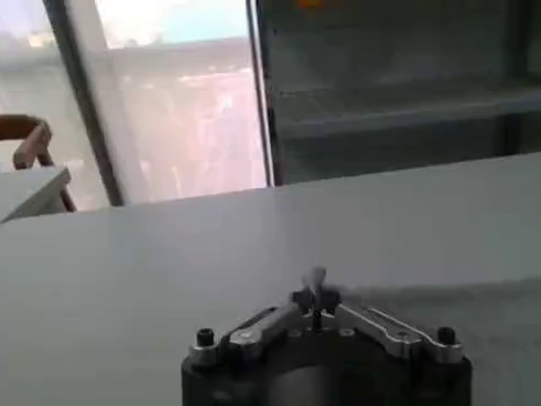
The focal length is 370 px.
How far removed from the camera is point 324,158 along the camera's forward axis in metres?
1.39

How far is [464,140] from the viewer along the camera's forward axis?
138.6cm

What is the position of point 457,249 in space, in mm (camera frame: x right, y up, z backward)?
(157, -39, -293)

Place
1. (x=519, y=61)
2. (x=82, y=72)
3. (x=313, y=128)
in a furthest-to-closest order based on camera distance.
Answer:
(x=82, y=72), (x=519, y=61), (x=313, y=128)

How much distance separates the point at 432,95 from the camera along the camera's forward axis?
1.10 m

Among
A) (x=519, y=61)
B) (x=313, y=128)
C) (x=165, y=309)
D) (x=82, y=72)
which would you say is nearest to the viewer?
(x=165, y=309)

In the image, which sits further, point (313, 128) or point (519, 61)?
point (519, 61)

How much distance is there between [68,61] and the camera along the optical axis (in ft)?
4.69

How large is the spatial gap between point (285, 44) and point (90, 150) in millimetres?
949

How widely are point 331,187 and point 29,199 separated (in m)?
0.41

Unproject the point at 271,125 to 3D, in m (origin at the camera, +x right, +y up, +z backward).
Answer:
(0.004, 0.184, -0.866)

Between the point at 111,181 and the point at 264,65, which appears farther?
the point at 111,181

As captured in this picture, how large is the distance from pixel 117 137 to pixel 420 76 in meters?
1.24

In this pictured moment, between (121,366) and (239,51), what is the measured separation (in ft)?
4.54

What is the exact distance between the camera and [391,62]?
4.196 feet

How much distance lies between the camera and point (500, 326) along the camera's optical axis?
0.712 feet

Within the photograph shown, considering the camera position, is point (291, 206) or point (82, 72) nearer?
point (291, 206)

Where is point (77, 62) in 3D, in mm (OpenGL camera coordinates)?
(-738, 540, -1441)

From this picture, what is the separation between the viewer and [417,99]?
3.531ft

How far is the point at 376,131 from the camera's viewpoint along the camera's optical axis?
1.34 metres

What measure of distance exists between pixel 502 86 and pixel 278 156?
82.4 cm

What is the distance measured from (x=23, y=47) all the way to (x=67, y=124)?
30.3cm

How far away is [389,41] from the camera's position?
4.095ft
